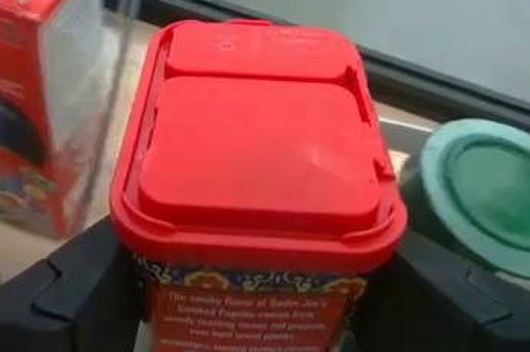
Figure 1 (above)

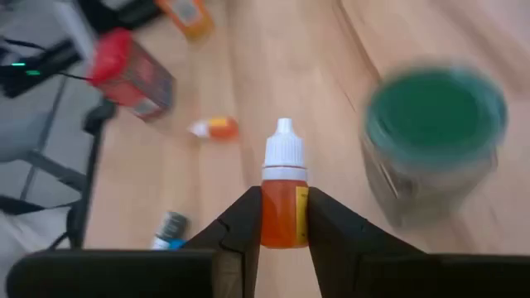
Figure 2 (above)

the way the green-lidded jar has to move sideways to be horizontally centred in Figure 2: left.
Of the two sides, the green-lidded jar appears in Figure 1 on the right.
